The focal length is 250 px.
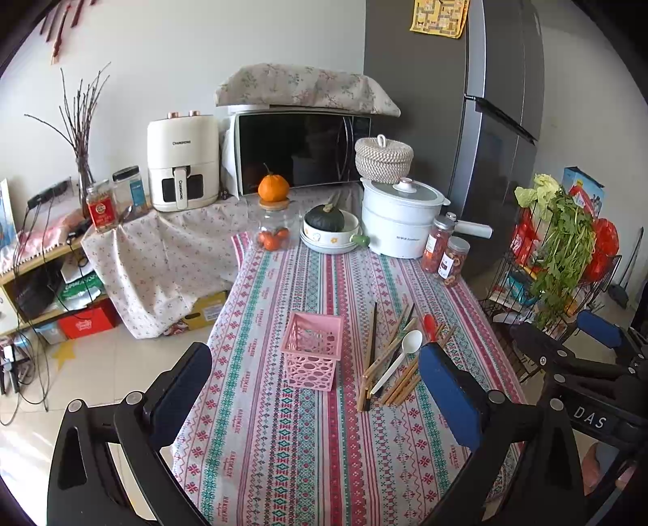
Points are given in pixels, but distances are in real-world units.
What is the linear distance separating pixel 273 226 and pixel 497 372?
64.0cm

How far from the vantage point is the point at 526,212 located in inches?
18.18

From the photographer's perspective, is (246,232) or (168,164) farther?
(246,232)

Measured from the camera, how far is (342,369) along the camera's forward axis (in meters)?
0.40

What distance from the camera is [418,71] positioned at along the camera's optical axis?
2.096 ft

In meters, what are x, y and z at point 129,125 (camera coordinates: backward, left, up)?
(-0.601, 0.697, 0.552)

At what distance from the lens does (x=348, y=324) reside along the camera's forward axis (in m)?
0.48

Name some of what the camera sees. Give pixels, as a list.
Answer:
- pink lattice holder (312,350)

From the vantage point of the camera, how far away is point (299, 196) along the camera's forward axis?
827 millimetres

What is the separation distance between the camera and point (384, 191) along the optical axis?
0.61m

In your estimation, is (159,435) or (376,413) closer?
(159,435)

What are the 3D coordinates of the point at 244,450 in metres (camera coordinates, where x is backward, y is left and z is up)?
(-0.268, 0.099, -0.244)

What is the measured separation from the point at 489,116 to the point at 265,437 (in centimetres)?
101.1

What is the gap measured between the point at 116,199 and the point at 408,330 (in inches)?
33.94

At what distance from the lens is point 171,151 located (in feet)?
1.83

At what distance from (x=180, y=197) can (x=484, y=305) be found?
38.32 inches

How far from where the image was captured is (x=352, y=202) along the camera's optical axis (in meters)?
0.95

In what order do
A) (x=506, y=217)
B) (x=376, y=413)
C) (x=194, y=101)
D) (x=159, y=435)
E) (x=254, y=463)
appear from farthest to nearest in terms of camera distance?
(x=506, y=217) > (x=194, y=101) > (x=376, y=413) > (x=254, y=463) > (x=159, y=435)
